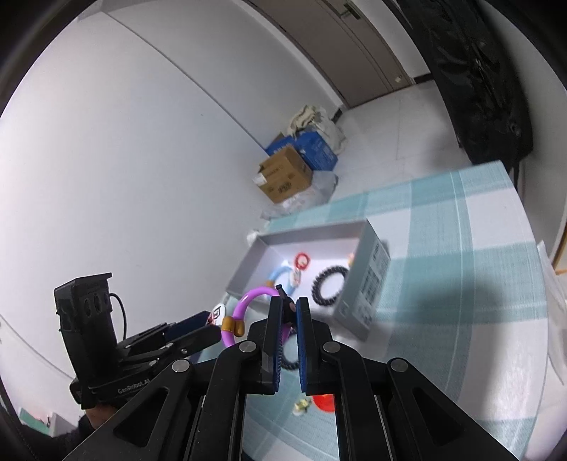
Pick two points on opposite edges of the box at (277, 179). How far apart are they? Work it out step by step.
Physical size ~ 29.1 cm
Edges: (263, 192), (302, 160)
Size in the image = sqrt((302 - 263)**2 + (192 - 160)**2) = 50 px
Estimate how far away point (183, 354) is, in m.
0.151
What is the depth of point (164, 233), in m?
0.935
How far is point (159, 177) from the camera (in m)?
0.909
